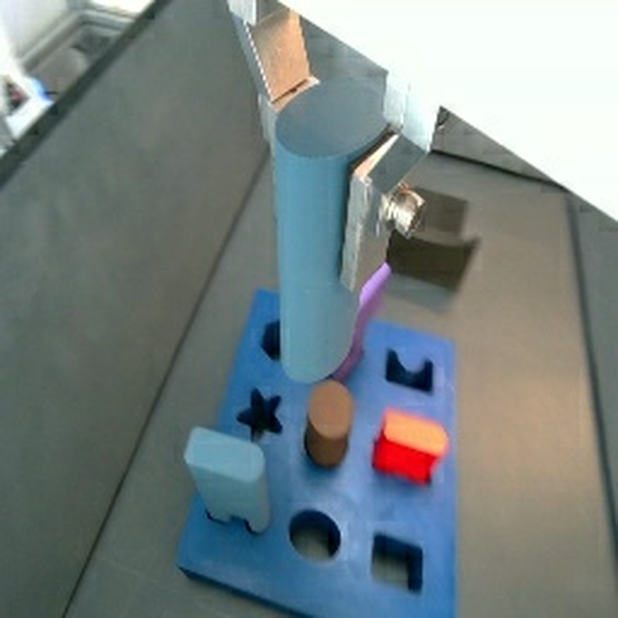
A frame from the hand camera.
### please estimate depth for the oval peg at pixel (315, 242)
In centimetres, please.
14.1 cm.

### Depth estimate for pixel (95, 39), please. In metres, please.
0.933 m.

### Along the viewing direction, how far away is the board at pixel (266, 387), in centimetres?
38.7 cm.

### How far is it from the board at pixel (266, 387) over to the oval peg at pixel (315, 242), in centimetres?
26.1 cm.

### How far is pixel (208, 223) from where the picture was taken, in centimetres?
52.0 cm.

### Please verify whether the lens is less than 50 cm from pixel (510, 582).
Yes.

